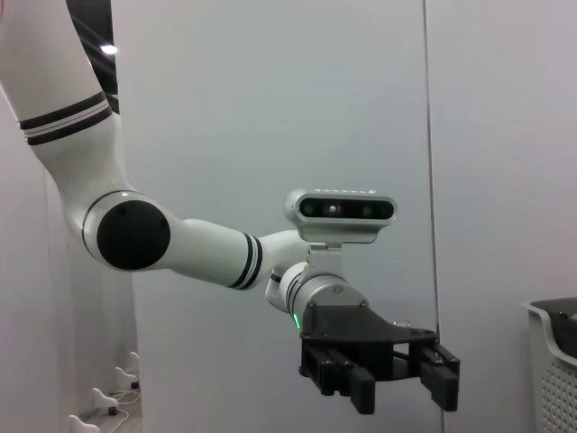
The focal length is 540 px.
Prompt: In this image, which is closer: the spot at <169, 107> or the spot at <114, 238>?
Response: spot at <114, 238>

Prompt: Is the spot at <383, 50> more than 30 centimetres from where the picture was taken?
Response: Yes.

Prompt: From this vantage point, how far off is the spot at <152, 408> in centimetres? Digits only.
Response: 73.6

Prompt: Tell me the distance between the camera and the spot at <463, 96>. Use centimetres. Digits only.
Response: 67.2

